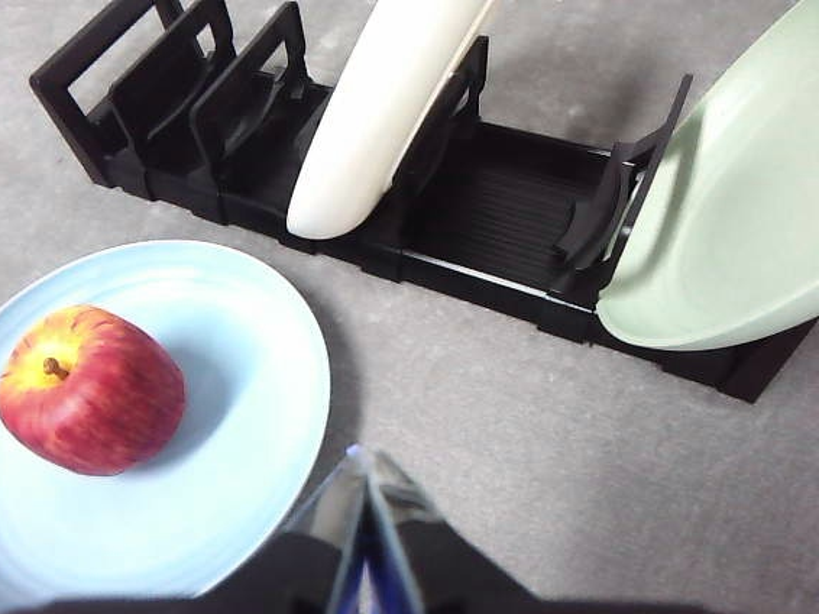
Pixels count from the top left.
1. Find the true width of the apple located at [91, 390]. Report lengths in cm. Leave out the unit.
7.5
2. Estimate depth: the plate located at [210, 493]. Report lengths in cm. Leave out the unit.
29.9
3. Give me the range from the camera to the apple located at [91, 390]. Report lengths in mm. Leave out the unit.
261
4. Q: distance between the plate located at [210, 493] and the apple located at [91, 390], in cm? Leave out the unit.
7.3
